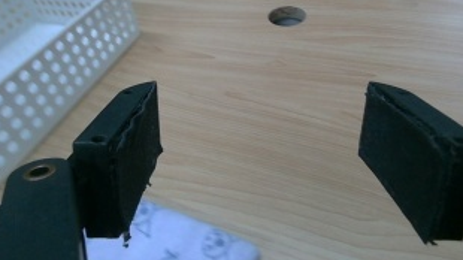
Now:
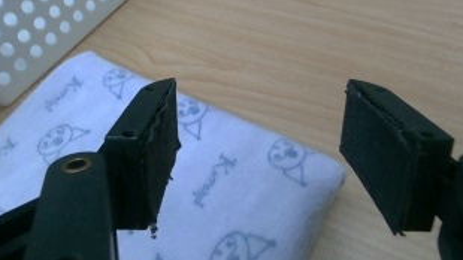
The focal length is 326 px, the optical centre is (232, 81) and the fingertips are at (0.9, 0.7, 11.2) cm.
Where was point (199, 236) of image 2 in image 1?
out of view
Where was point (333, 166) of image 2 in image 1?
[250, 251]
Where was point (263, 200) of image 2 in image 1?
out of view
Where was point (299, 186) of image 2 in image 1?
out of view
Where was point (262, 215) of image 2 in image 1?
out of view
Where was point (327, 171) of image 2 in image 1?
[246, 256]
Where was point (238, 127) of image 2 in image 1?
[179, 222]
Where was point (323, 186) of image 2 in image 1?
out of view
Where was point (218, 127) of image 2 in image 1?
[164, 225]
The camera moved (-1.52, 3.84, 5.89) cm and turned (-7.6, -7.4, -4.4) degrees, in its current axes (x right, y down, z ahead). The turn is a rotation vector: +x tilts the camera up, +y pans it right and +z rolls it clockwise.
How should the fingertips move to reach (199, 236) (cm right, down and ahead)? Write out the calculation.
In image 1: out of view, so can't triangulate
Depth ≈ 13.3 cm
Right of the camera = (x − centre x) × depth / focal length = (199 − 232) × 13.3 / 326 = -1.3 cm
Down from the camera = (y − centre y) × depth / focal length = (236 − 81) × 13.3 / 326 = 6.3 cm
From the fingertips = (right, down, depth) − fingertips = (-1.3, 6.3, 13.3) − (0.9, 0.7, 11.2) = (-2.2, 5.6, 2.1) cm
Between the fingers? no
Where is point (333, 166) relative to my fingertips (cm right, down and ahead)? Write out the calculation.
In image 1: (250, 251)
Lens distortion: small
With the camera's turn undone = (250, 251) rotated by (7.6, 7.4, 4.4) degrees = (280, 203)
Shift in x = 280 − 333 = -53 px
Pixels from centre = 280 − 232 = 48 px
Depth = (focal length × move right − pixels from centre × move ahead) / shift = (326 × (-1.52) − 48 × 5.89) / (-53) = (-495.52 − 282.72) / (-53) = -778.24 / (-53) = 14.7 cm
Right of the camera = (x − centre x) × depth / focal length = (333 − 232) × 14.7 / 326 = 4.6 cm
Down from the camera = (y − centre y) × depth / focal length = (166 − 81) × 14.7 / 326 = 3.8 cm
From the fingertips = (right, down, depth) − fingertips = (4.6, 3.8, 14.7) − (0.9, 0.7, 11.2) = (3.7, 3.1, 3.5) cm
Between the fingers? no
